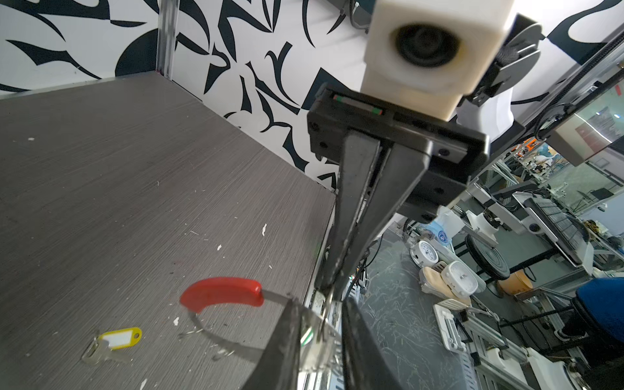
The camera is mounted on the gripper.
Along the camera's viewing axis, the yellow key at pixel (120,337) is 325 millimetres out.
Between point (359,132) and point (402,270), the one more in the foreground is point (359,132).
Looking at point (377,201) and point (577,75), the one further back is point (577,75).
Point (136,32) is more remote from the camera than point (392,159) by 524 millimetres.
The range from the camera to point (143,260) is 394 millimetres.
